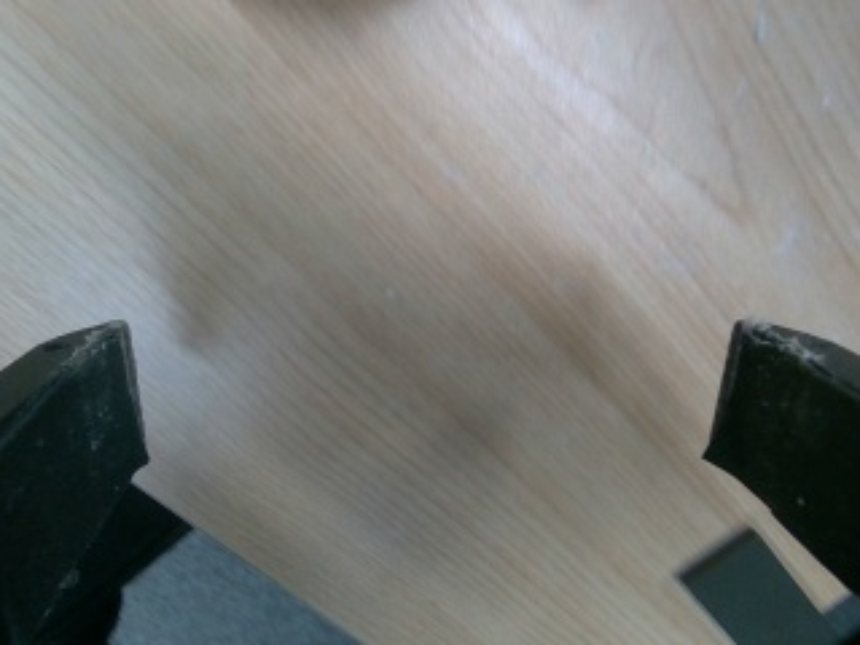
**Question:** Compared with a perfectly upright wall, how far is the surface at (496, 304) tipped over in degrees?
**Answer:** 90

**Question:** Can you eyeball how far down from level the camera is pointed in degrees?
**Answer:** 71

